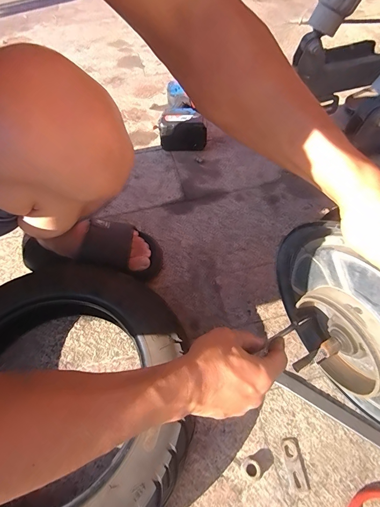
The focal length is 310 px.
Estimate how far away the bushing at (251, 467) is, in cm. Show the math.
Edges: (248, 457), (248, 479)
Real size: about 2.8 cm
Size in the image = 479 - 457 = 22 px
Distance = focal length * real size / size in the image = 310 * 2.8 / 22 = 39.5 cm
